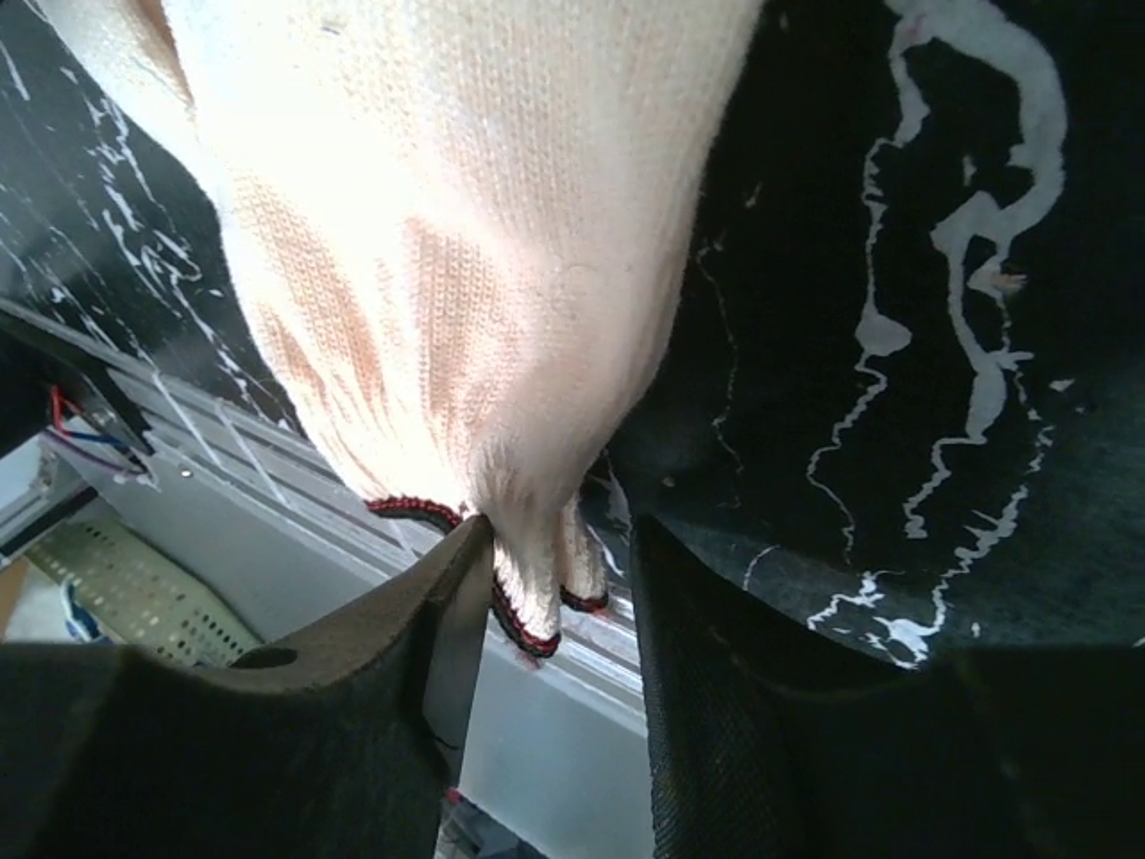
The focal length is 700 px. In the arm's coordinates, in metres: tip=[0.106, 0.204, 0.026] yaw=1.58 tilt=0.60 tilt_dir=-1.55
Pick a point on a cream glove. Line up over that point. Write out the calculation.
Cream glove: at (451, 187)
Going straight down, the gripper lands at: (562, 529)
Gap right in the picture ≈ -0.018 m
Gap up in the picture ≈ 0.074 m
Picture right, in the arm's axes = (cos(yaw), sin(yaw)) = (cos(1.58), sin(1.58)) = (-0.009, 1.000)
Picture up, in the arm's axes = (-sin(yaw), cos(yaw)) = (-1.000, -0.009)
Move = gap right * picture right + gap up * picture up = -0.018 * (-0.009, 1.000) + 0.074 * (-1.000, -0.009) = (-0.074, -0.019) m
New position = tip + move = (0.106, 0.204) + (-0.074, -0.019) = (0.032, 0.185) m
Length of the move = sqrt((-0.074)^2 + (-0.019)^2) = 0.076 m
Lined up before moving (within 0.02 m)? 0.076 >= 0.02, so no
